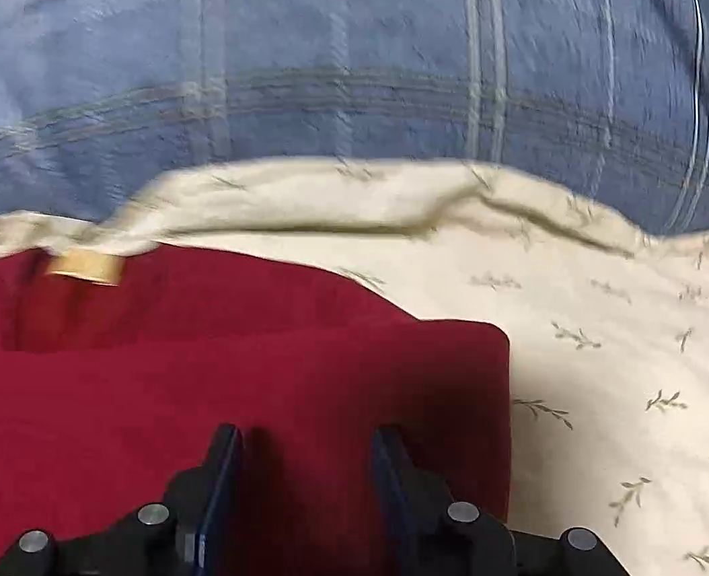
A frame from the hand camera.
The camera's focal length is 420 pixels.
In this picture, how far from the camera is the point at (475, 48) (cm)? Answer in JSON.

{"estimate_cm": 19.8}

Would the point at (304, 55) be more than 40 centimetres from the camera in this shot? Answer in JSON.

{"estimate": false}

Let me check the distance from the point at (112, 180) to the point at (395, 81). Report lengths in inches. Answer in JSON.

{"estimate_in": 7.8}

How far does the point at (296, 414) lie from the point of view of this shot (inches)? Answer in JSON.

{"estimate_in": 4.7}

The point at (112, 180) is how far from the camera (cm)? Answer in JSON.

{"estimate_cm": 24.9}

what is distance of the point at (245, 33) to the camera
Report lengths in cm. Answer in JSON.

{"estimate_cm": 20.2}

